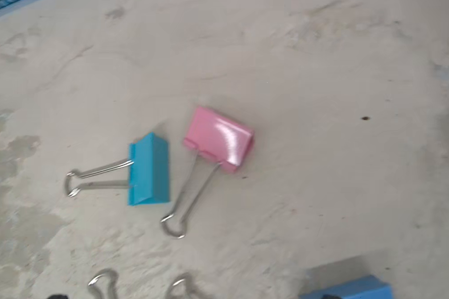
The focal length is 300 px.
Input: From end to end, how long is the pink clip near <217, 137> (millimetres)?
Output: 51 millimetres
